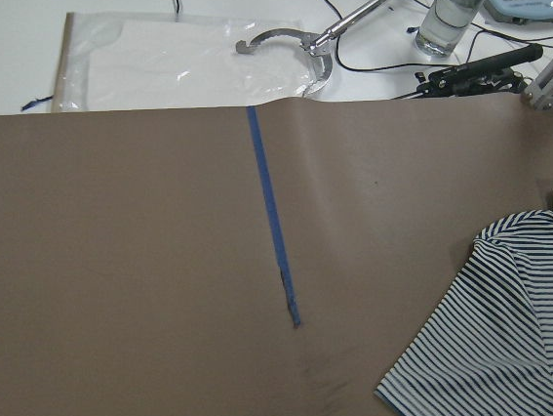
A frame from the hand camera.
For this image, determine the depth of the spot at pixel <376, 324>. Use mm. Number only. 345
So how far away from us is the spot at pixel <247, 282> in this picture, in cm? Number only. 34.5
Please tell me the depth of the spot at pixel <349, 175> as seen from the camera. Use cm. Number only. 41.2
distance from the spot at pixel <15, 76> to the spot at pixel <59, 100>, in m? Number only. 0.065
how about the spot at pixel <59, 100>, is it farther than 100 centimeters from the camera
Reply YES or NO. NO
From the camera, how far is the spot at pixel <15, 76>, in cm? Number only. 52.7
